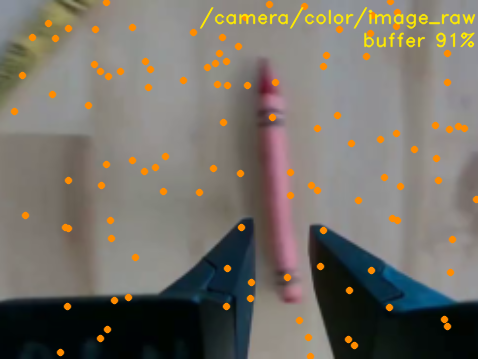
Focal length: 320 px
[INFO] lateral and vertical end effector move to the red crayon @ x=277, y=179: left 0.2 inches / up 0.4 inches
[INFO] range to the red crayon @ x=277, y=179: 5.0 inches
